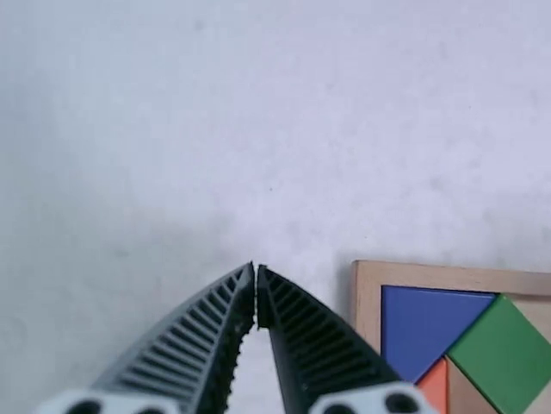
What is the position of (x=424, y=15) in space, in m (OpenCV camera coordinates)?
(0.075, -0.088, 0.187)

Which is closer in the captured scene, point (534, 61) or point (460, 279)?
point (460, 279)

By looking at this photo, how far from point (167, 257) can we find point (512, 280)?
139mm

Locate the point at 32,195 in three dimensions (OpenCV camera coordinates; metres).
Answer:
(-0.092, -0.003, 0.155)

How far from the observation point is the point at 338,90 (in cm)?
17.5

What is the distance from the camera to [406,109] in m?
0.176

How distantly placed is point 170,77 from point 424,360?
15.3 cm

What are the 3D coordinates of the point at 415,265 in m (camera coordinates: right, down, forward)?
(0.059, 0.025, 0.156)

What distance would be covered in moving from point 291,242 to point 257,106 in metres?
0.061

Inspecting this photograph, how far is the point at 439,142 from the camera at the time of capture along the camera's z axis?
17.5 cm

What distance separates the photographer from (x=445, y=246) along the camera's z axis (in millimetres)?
166

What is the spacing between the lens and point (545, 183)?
17.5cm

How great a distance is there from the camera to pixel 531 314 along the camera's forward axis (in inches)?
6.16

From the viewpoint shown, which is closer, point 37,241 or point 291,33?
point 37,241

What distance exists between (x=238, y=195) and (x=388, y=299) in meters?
0.072

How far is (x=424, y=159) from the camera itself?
172 millimetres

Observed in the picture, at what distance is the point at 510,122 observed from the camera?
0.179 metres

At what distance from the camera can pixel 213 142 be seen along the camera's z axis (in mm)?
166

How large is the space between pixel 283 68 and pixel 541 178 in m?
0.125

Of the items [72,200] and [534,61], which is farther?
[534,61]

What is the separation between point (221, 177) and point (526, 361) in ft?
0.458
